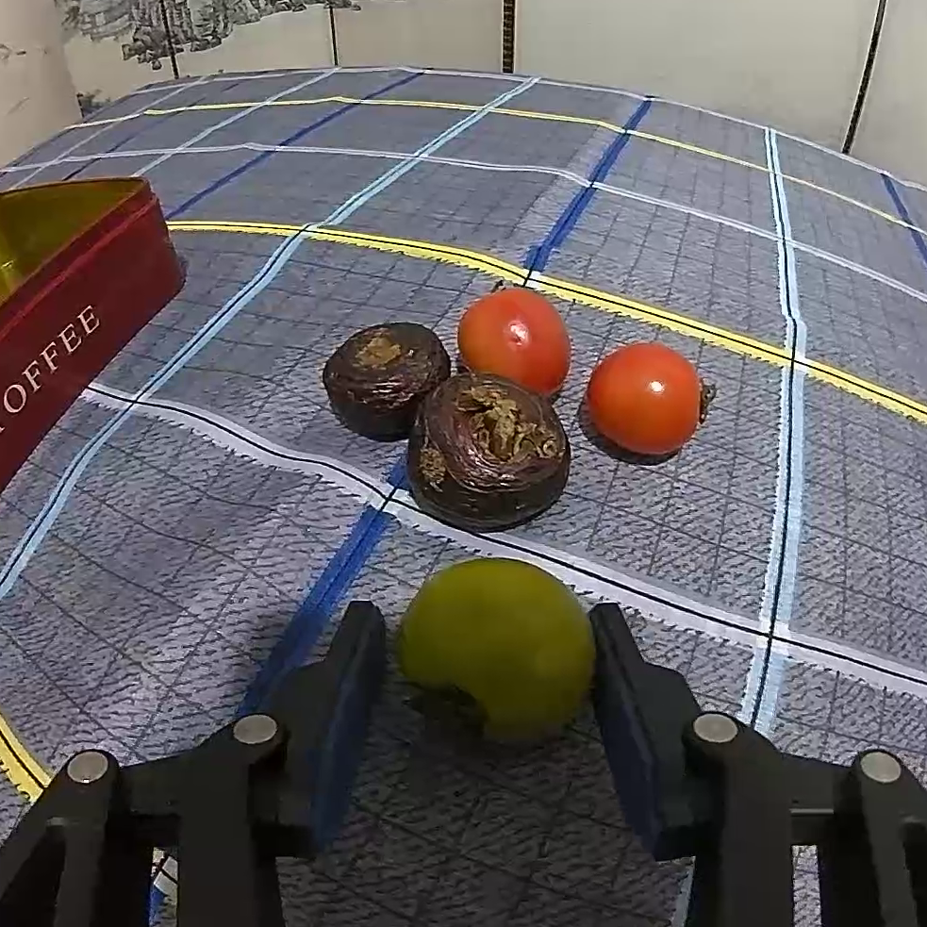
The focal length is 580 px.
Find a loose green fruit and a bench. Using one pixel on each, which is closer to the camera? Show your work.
Loose green fruit: at (500, 651), depth: about 9.2 cm
Bench: at (910, 490), depth: about 15.0 cm
Compare the depths: 9.2 < 15.0
Answer: loose green fruit
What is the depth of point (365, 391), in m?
0.149
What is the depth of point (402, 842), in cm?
9.6
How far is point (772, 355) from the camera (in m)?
0.187
